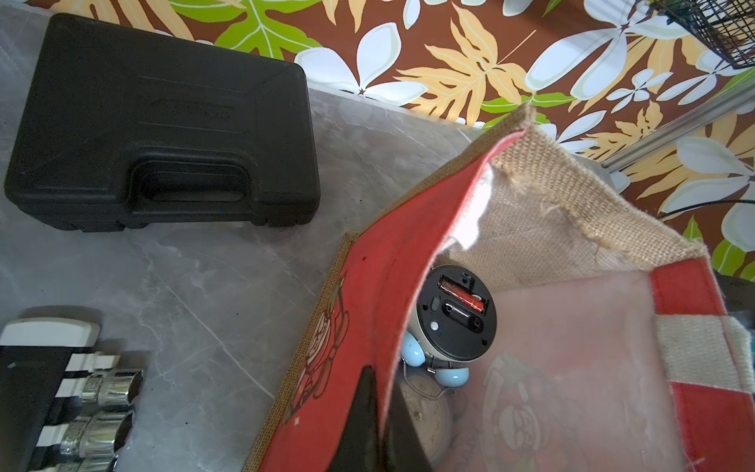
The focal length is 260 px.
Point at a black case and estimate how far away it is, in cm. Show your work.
Position in the image: (166, 128)
Opposite edges: (155, 222), (194, 43)
Span in pixels = √((194 − 155)² + (222 − 43)²) = 183 px
Real span ≈ 18.6 cm
Depth = focal length × real span ÷ span in pixels = 260 × 18.6 ÷ 183 = 26.4 cm
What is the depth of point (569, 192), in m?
0.143
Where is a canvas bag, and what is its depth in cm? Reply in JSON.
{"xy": [617, 358], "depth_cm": 18.9}
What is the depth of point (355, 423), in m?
0.068
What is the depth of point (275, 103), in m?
0.297
